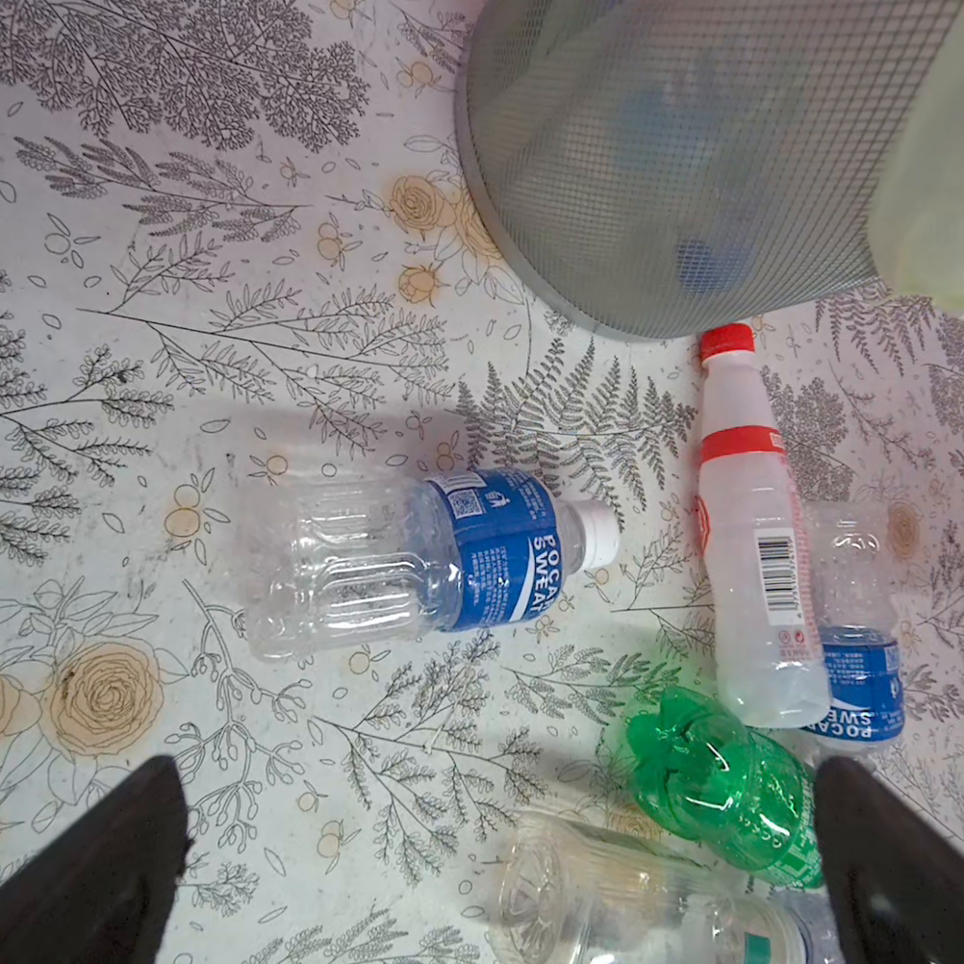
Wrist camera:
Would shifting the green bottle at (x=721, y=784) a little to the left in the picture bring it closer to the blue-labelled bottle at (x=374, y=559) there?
yes
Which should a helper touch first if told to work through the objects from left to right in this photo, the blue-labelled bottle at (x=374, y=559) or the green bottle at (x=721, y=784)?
the blue-labelled bottle
